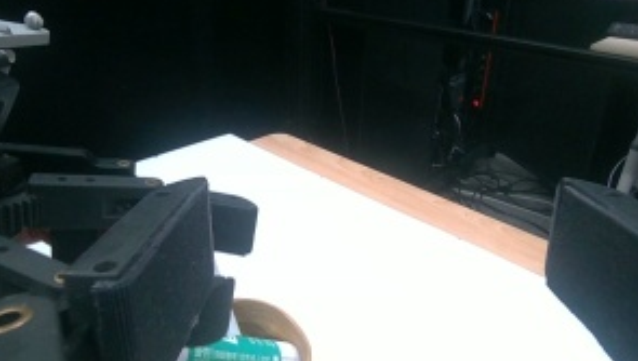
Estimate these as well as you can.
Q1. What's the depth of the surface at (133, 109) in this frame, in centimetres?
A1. Roughly 133.1cm.

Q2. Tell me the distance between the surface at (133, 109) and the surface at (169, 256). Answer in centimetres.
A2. Straight line: 136.7cm.

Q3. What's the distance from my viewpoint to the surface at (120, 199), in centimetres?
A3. 19.0cm.

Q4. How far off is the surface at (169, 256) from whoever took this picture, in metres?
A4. Looks like 0.077m.

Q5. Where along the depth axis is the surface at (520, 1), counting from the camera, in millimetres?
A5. The depth is 1878mm.

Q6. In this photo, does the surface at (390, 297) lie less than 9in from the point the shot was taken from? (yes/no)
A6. No.

